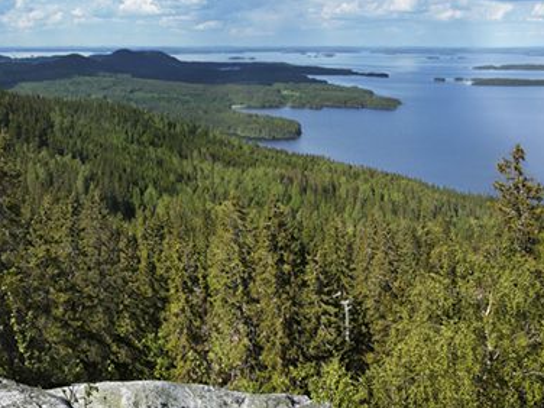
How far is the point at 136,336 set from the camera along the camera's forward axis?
51.4m

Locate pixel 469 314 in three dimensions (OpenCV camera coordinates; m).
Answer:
(7.77, 4.33, 26.87)

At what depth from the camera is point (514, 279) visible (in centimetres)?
2693

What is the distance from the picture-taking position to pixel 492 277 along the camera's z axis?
27941 millimetres

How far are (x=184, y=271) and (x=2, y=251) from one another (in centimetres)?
1929

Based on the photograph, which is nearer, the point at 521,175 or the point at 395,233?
the point at 521,175

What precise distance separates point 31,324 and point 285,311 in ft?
48.4

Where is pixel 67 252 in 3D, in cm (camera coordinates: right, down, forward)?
(-1398, 328, 4577)

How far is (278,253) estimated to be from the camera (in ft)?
125

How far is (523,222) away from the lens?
3780cm

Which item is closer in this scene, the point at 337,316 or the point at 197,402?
the point at 197,402

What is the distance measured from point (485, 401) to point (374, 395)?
578cm

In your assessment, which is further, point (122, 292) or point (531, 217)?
point (122, 292)

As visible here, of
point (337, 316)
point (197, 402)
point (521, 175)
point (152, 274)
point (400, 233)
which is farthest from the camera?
point (400, 233)

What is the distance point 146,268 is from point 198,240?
1846 centimetres

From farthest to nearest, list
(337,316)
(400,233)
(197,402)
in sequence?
(400,233), (337,316), (197,402)

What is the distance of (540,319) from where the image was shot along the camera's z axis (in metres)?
27.8

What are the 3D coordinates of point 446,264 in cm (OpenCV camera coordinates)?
(1092, 372, 4249)

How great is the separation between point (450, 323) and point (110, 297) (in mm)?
28143

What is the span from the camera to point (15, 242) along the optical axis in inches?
1087

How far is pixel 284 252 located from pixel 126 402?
76.4ft

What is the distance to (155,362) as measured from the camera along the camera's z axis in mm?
46398

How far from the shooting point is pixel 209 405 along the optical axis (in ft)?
55.9
